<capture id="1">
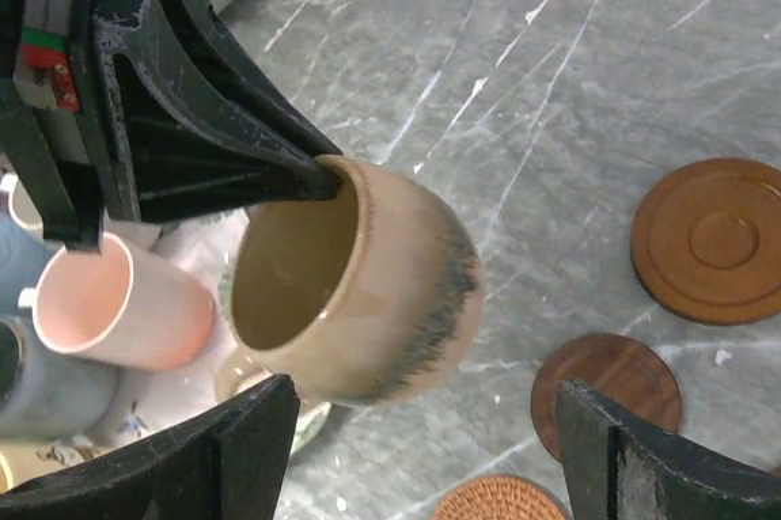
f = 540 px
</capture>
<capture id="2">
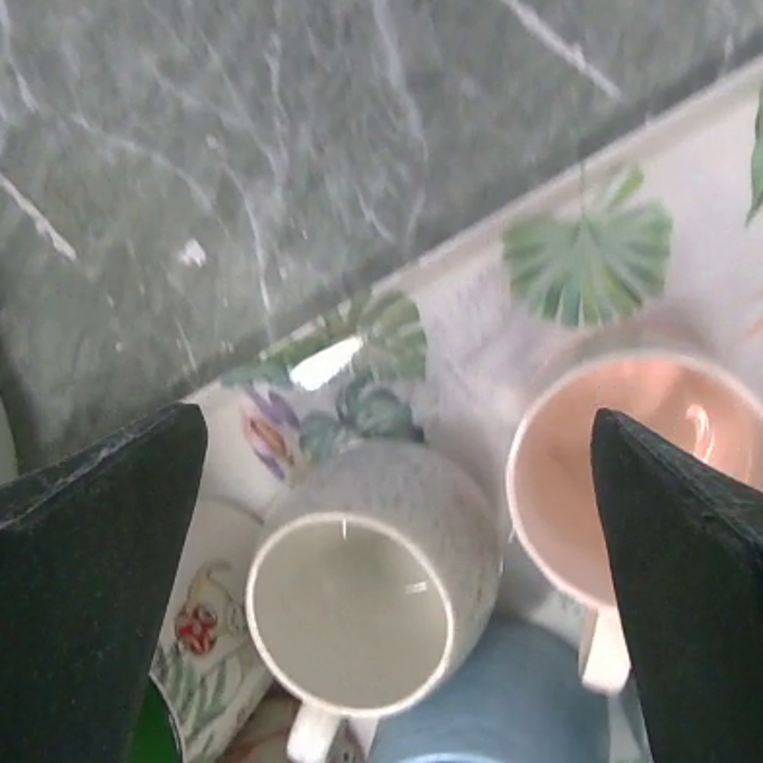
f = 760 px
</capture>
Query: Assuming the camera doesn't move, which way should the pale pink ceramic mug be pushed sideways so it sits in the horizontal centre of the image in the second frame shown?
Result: Left.
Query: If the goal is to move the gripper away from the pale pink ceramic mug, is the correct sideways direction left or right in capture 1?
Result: Right.
